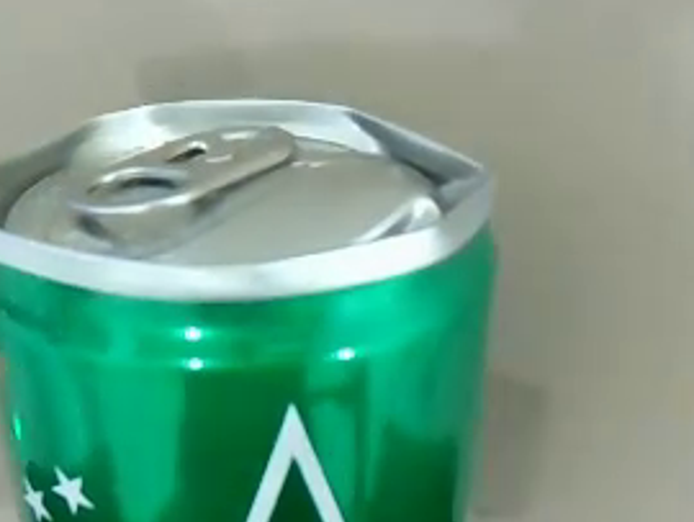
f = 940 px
1. Please tell me the depth of the green can at (237, 507) as seen from the camera.
A. 2.2 centimetres
B. 4.2 centimetres
C. 8.0 centimetres
D. 1.2 centimetres
C.
2. Give me the range from the camera to the point at (564, 320).
A. 13.7 centimetres
B. 7.2 centimetres
C. 3.8 centimetres
D. 2.0 centimetres
A.
3. Give me the direct distance from the point at (564, 320) to the green can at (237, 507).
A. 24.9 centimetres
B. 13.4 centimetres
C. 46.2 centimetres
D. 7.2 centimetres
D.
4. What is the true 3D distance from the point at (32, 255) to the point at (507, 471)?
A. 5.3 centimetres
B. 2.9 centimetres
C. 1.6 centimetres
D. 9.8 centimetres
D.
5. Pick the nearer of the point at (250, 235) and the point at (548, 387).
A. the point at (250, 235)
B. the point at (548, 387)
A.
